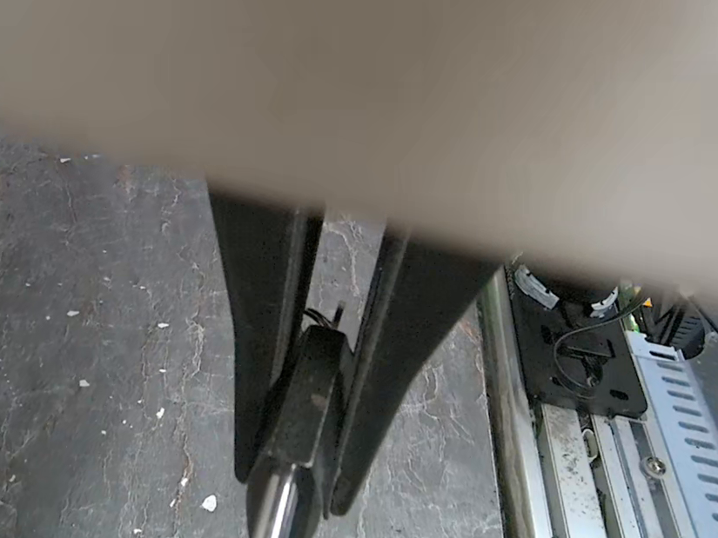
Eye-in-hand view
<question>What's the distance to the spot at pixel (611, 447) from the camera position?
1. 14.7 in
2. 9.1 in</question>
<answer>1. 14.7 in</answer>
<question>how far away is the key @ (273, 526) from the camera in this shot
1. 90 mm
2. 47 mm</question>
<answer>1. 90 mm</answer>
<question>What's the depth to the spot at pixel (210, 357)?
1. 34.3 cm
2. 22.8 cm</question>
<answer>1. 34.3 cm</answer>
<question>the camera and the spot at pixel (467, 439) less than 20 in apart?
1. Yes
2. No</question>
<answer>1. Yes</answer>
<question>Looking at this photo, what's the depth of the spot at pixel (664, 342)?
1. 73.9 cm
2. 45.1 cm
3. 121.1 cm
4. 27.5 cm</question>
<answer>2. 45.1 cm</answer>
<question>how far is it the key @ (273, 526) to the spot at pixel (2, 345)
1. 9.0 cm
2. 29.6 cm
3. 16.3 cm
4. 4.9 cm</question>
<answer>2. 29.6 cm</answer>
